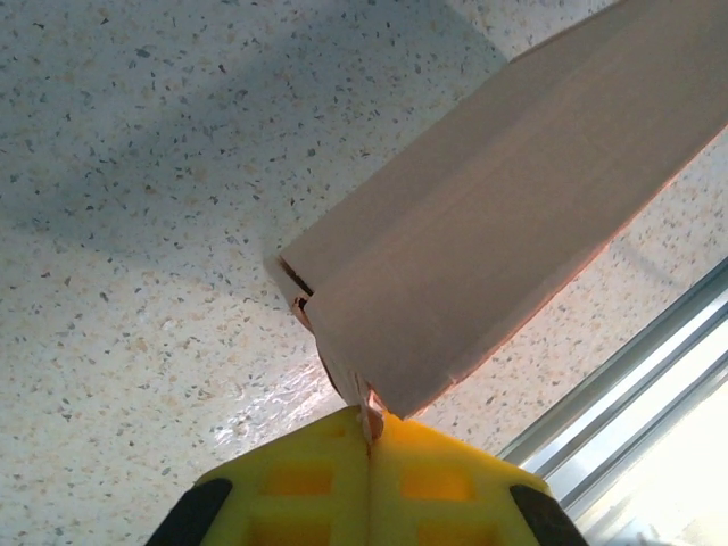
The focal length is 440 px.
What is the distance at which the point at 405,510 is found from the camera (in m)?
0.057

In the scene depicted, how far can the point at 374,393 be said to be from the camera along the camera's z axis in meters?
0.078

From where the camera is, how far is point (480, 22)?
0.677 ft

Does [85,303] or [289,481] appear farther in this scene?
[85,303]

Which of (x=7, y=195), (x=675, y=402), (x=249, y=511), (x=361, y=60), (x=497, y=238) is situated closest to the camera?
(x=249, y=511)

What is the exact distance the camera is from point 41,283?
172mm

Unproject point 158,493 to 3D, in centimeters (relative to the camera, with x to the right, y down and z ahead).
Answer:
(-9.2, 9.9, 19.6)

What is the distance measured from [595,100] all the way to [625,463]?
0.261 metres

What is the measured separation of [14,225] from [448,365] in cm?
17.6

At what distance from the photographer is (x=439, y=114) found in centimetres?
20.7

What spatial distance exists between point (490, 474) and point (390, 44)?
0.610ft

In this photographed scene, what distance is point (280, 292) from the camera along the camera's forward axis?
19.9 cm

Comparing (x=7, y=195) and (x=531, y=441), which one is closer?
(x=7, y=195)

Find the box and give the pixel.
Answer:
(489, 216)

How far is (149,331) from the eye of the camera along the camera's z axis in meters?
0.185

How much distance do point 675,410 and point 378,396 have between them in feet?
0.953

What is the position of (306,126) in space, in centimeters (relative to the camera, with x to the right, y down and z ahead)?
(-2.5, -6.3, 19.1)

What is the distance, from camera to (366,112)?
198 mm
